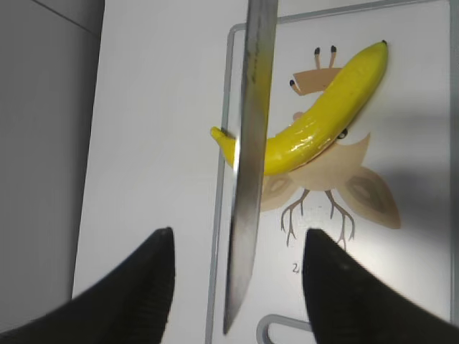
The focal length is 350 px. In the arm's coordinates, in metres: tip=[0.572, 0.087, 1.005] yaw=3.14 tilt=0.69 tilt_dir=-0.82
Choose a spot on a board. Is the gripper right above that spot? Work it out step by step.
Board: at (401, 244)
Going straight down, the gripper lands at: (357, 225)
Gap right in the picture ≈ 0.034 m
Gap up in the picture ≈ -0.014 m
Picture right, in the arm's axes = (cos(yaw), sin(yaw)) = (cos(3.14), sin(3.14)) = (-1.000, 0.002)
Picture up, in the arm's axes = (-sin(yaw), cos(yaw)) = (-0.002, -1.000)
Move = gap right · picture right + gap up · picture up = 0.034 · (-1.000, 0.002) + (-0.014) · (-0.002, -1.000) = (-0.034, 0.014) m
Goal = tip + move = (0.572, 0.087) + (-0.034, 0.014) = (0.538, 0.101) m
Distance to move = √((-0.034)² + 0.014²) = 0.037 m
Lined up (within 0.02 m)? 0.037 ≥ 0.02, so no
